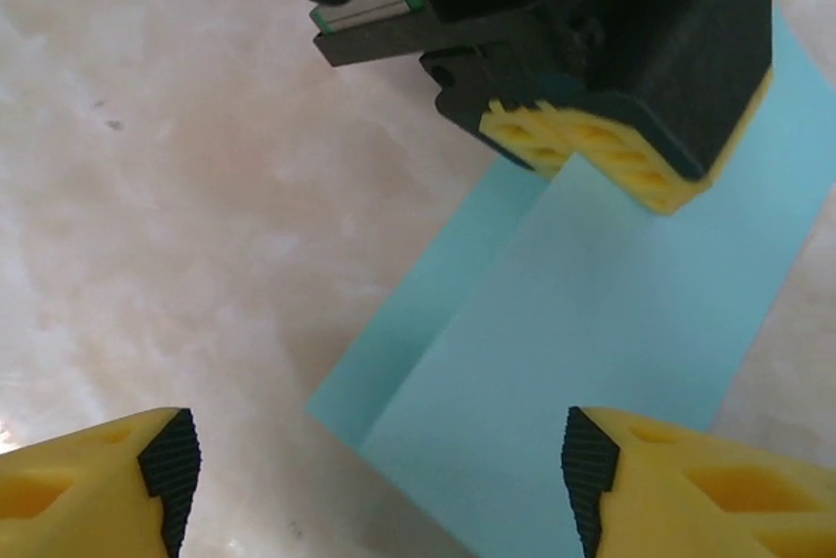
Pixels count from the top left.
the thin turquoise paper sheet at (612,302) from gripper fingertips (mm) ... 76
